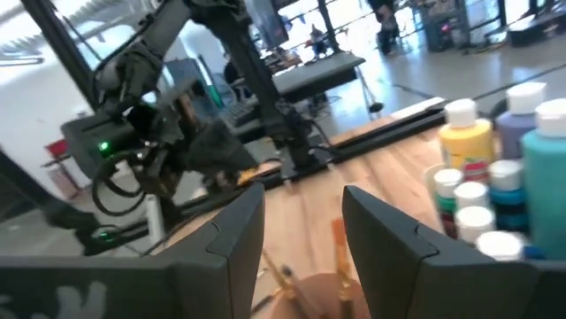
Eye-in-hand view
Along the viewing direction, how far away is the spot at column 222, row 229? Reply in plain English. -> Along the camera's viewing axis, the spot at column 222, row 229 is 6.9 centimeters out.
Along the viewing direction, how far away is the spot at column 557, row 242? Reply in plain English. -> Along the camera's viewing axis, the spot at column 557, row 242 is 26.0 centimeters out.
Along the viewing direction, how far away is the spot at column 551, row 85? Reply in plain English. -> Along the camera's viewing axis, the spot at column 551, row 85 is 234.8 centimeters out.
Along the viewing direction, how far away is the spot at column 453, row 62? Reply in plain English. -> Along the camera's viewing axis, the spot at column 453, row 62 is 386.9 centimeters out.
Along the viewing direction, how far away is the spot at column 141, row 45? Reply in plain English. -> Along the camera's viewing axis, the spot at column 141, row 45 is 38.5 centimeters out.
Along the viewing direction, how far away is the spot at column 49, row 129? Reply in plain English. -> Along the camera's viewing axis, the spot at column 49, row 129 is 461.8 centimeters out.
